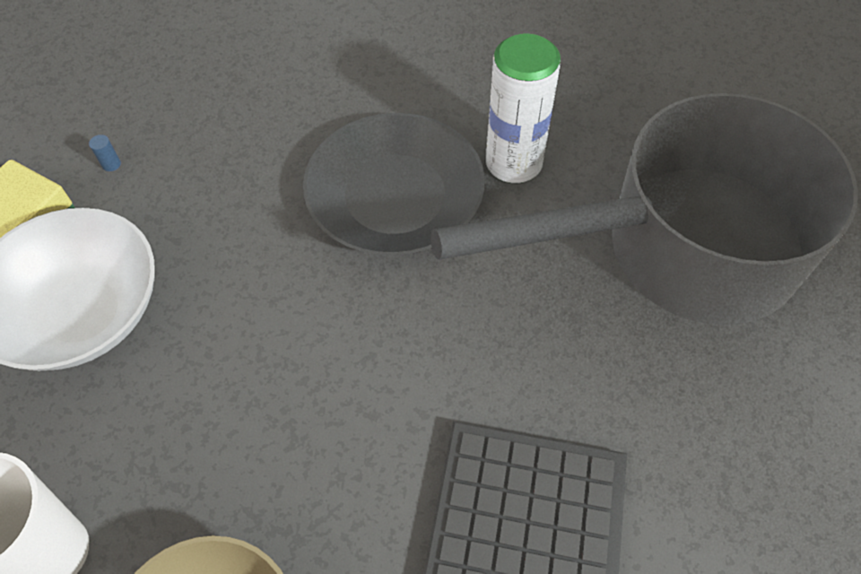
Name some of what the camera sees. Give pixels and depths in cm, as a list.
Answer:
- cap (105, 152): 70.0 cm

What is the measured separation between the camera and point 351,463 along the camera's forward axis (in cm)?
57.0

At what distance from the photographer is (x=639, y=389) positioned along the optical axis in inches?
23.55

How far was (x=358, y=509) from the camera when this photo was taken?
0.552 m

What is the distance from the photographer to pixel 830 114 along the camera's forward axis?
2.450ft

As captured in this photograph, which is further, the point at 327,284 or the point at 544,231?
the point at 327,284

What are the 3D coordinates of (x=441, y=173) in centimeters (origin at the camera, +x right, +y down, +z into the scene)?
(1.0, -10.5, 70.7)

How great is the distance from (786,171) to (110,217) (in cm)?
57.7

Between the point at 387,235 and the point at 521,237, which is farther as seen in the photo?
the point at 387,235

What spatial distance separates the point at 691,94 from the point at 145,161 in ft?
1.768

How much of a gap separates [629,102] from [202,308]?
0.455 metres

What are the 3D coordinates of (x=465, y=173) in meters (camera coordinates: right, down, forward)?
(0.032, -0.103, 0.694)

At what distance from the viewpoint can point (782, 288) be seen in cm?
58.3

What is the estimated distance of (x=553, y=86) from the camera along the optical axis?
2.021 ft

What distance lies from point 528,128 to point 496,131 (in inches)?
1.22

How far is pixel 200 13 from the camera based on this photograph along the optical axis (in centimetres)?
83.5

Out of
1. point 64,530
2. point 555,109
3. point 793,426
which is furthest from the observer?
point 555,109

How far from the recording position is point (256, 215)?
2.267ft
